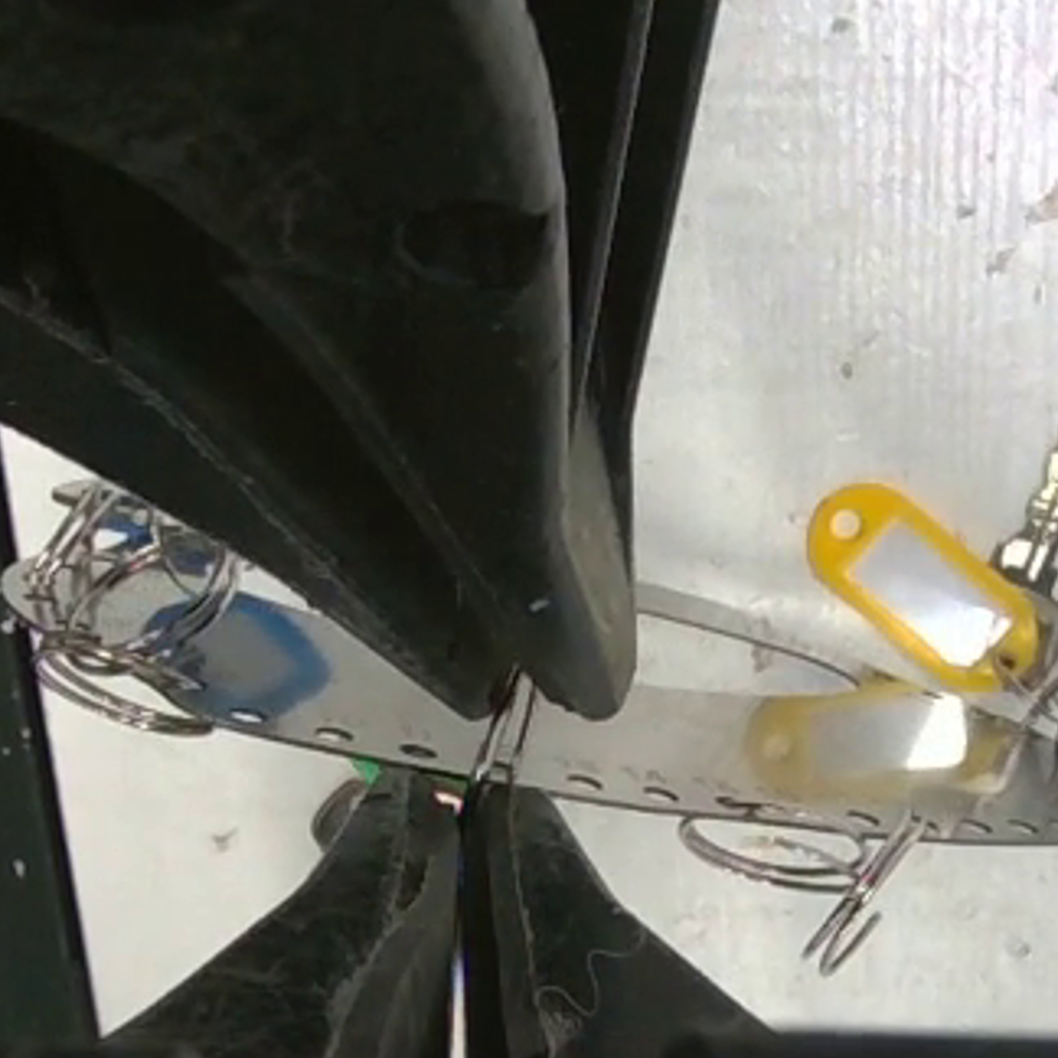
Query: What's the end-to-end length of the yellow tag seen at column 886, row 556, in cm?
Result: Roughly 5.1 centimeters.
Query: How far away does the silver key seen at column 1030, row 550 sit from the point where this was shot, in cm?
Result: I'd estimate 26.9 centimeters.
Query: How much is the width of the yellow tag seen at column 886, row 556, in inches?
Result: Probably around 0.9 inches.
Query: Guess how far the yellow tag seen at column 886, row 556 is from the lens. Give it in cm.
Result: The depth is 27.1 centimeters.
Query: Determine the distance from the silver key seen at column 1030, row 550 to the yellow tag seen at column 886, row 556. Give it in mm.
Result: I get 27 millimeters.
